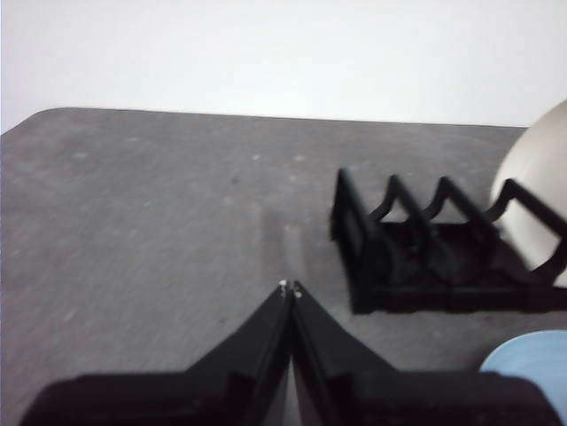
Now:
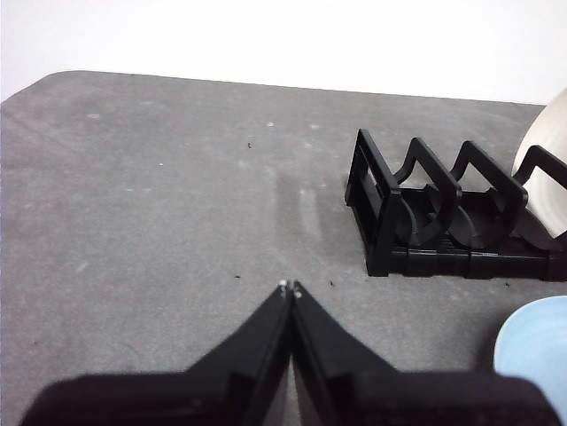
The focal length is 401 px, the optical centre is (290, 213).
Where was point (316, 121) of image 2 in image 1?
[301, 152]
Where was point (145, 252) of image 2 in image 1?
[131, 298]
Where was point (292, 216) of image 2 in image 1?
[278, 254]
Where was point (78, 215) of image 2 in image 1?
[64, 261]
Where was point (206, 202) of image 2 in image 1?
[193, 242]
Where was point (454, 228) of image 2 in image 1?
[434, 264]
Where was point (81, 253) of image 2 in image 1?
[67, 302]
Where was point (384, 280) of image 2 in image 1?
[367, 319]
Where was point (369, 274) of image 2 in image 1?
[354, 313]
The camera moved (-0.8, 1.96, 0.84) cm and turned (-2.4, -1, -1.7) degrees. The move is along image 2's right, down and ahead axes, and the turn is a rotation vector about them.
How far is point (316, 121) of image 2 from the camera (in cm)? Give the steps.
Match in image 1: (301, 152)
Lens distortion: small
Corrected for the turn = (301, 152) rotated by (2.4, 1, 1.7) degrees = (310, 135)
Disparity in y = 135 − 121 = 14 px
Pixels from centre = 135 − 213 = -78 px
Depth = (focal length × move down − pixels from centre × move ahead) ÷ disparity = (401 × 1.96 − (-78) × 0.84) ÷ 14 = (785.96 − (-65.52)) ÷ 14 = 851.48 ÷ 14 = 60.8 cm
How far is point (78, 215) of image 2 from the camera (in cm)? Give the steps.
Match in image 1: (64, 261)
Lens distortion: small
Corrected for the turn = (64, 261) rotated by (2.4, 1, 1.7) degrees = (73, 237)
Disparity in y = 237 − 215 = 22 px
Pixels from centre = 237 − 213 = 24 px
Depth = (focal length × move down − pixels from centre × move ahead) ÷ disparity = (401 × 1.96 − 24 × 0.84) ÷ 22 = (785.96 − 20.16) ÷ 22 = 765.8 ÷ 22 = 34.8 cm
